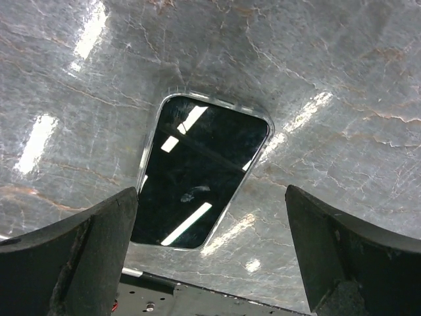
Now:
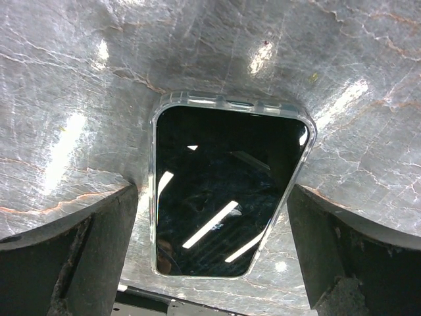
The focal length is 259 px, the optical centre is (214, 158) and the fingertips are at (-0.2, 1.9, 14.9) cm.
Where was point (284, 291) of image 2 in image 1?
[269, 272]
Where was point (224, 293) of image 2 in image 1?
[221, 276]
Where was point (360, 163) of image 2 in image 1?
[327, 172]
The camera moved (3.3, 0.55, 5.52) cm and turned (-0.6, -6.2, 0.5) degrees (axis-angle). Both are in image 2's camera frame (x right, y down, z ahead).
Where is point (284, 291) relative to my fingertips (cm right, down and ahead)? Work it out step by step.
Same point in image 1: (269, 272)
Lens distortion: small
Without the rotation = (269, 272) rotated by (0.6, 6.2, -0.5) degrees = (300, 271)
Parallax in y = 271 − 291 = -20 px
Pixels from centre = 271 − 158 = 113 px
Depth = (focal length × move down − pixels from centre × move ahead) ÷ parallax = (259 × 0.55 − 113 × 5.52) ÷ (-20) = (142.45 − 623.76) ÷ (-20) = -481.31 ÷ (-20) = 24.1 cm
Right of the camera ≈ 6.6 cm
Down from the camera ≈ 12.5 cm
From the fingertips = (right, down, depth) − fingertips = (6.6, 12.5, 24.1) − (-0.2, 1.9, 14.9) = (6.8, 10.6, 9.2) cm
Between the fingers? no
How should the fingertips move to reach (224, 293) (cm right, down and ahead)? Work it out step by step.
Same point in image 1: (221, 276)
Lens distortion: small
Without the rotation = (221, 276) rotated by (0.6, 6.2, -0.5) degrees = (250, 274)
Parallax in x = 250 − 224 = 26 px
Pixels from centre = 250 − 214 = 36 px
Depth = (focal length × move right − pixels from centre × move ahead) ÷ parallax = (259 × 3.3 − 36 × 5.52) ÷ 26 = (854.7 − 198.72) ÷ 26 = 655.98 ÷ 26 = 25.2 cm
Right of the camera = (x − centre x) × depth ÷ focal length = (224 − 214) × 25.2 ÷ 259 = 1.0 cm
Down from the camera = (y − centre y) × depth ÷ focal length = (293 − 158) × 25.2 ÷ 259 = 13.1 cm
From the fingertips = (right, down, depth) − fingertips = (1.0, 13.1, 25.2) − (-0.2, 1.9, 14.9) = (1.2, 11.2, 10.3) cm
Between the fingers? no
